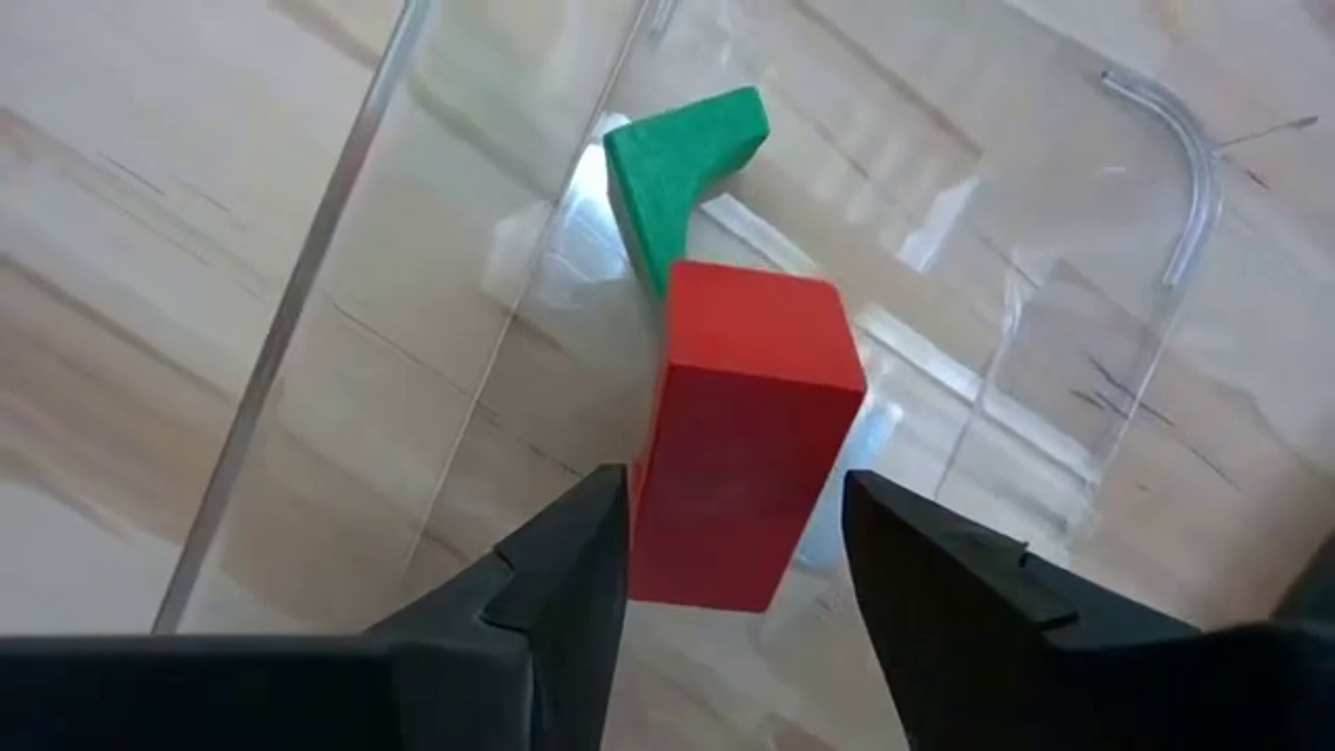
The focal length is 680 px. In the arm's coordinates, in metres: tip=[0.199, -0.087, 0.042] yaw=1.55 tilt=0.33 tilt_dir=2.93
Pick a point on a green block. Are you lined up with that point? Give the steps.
Green block: pixel (678, 149)
Where the gripper would land: (749, 492)
Offset right in the picture ≈ -0.010 m
Offset up in the picture ≈ 0.059 m
Picture right, in the arm's axes = (cos(yaw), sin(yaw)) = (cos(1.55), sin(1.55)) = (0.021, 1.000)
Picture up, in the arm's axes = (-sin(yaw), cos(yaw)) = (-1.000, 0.021)
Move = offset right × picture right + offset up × picture up = -0.010 × (0.021, 1.000) + 0.059 × (-1.000, 0.021) = (-0.059, -0.009) m
Target = tip + move = (0.199, -0.087) + (-0.059, -0.009) = (0.140, -0.096) m
Distance to move = √((-0.059)² + (-0.009)²) = 0.060 m
Lined up (within 0.02 m)? 0.060 ≥ 0.02, so no
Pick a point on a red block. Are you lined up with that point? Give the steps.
Red block: pixel (762, 384)
Where the gripper would land: (749, 492)
Offset right in the picture ≈ 0.001 m
Offset up in the picture ≈ 0.017 m
Picture right, in the arm's axes = (cos(yaw), sin(yaw)) = (cos(1.55), sin(1.55)) = (0.021, 1.000)
Picture up, in the arm's axes = (-sin(yaw), cos(yaw)) = (-1.000, 0.021)
Move = offset right × picture right + offset up × picture up = 0.001 × (0.021, 1.000) + 0.017 × (-1.000, 0.021) = (-0.017, 0.001) m
Target = tip + move = (0.199, -0.087) + (-0.017, 0.001) = (0.182, -0.086) m
Distance to move = √((-0.017)² + 0.001²) = 0.017 m
Lined up (within 0.02 m)? 0.017 < 0.02, so yes
